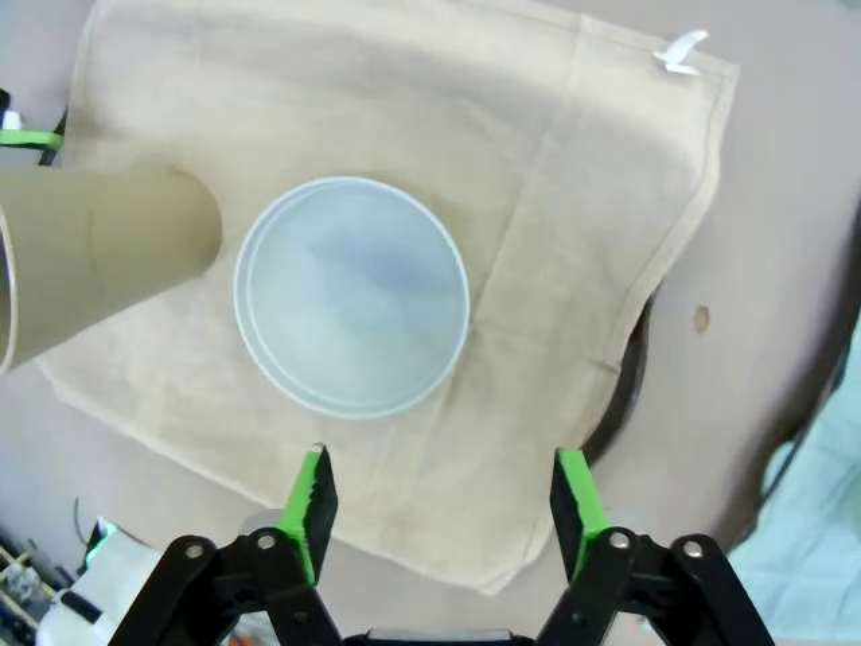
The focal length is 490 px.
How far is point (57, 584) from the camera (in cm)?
202.9
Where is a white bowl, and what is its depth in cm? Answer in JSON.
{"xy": [353, 296], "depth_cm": 26.2}
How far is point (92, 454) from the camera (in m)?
0.36
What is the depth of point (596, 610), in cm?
7.8
